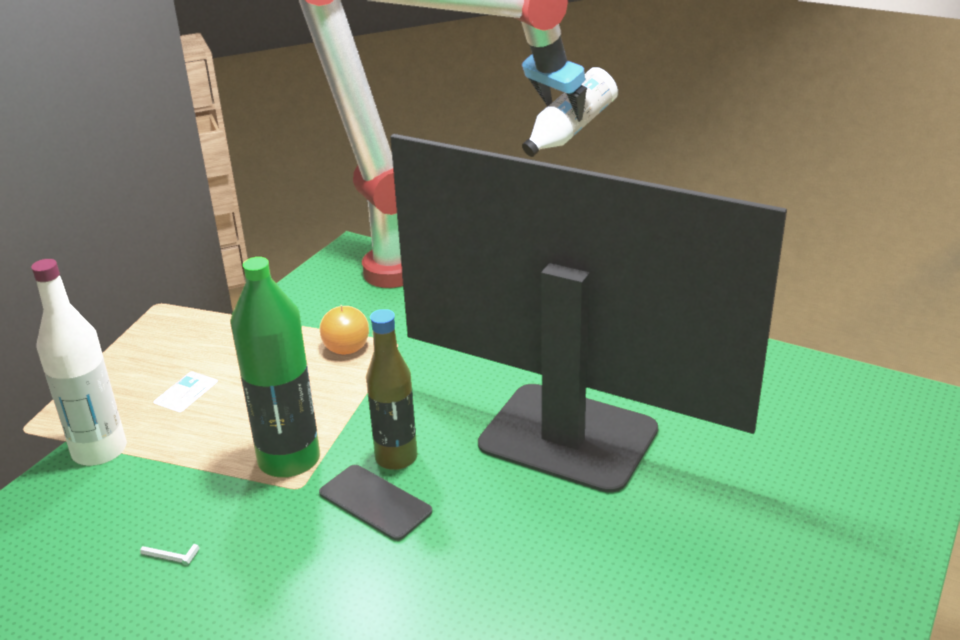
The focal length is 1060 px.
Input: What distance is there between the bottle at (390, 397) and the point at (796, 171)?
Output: approximately 8.7 feet
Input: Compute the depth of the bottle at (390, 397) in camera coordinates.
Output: approximately 4.5 feet
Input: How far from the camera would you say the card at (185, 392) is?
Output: approximately 5.3 feet
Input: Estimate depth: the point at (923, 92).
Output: approximately 13.8 feet
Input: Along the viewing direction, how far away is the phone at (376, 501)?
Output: approximately 4.5 feet
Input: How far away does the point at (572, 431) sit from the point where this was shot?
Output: approximately 4.7 feet
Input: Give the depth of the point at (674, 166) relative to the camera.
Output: approximately 12.2 feet
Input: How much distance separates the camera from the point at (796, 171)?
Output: approximately 12.0 feet
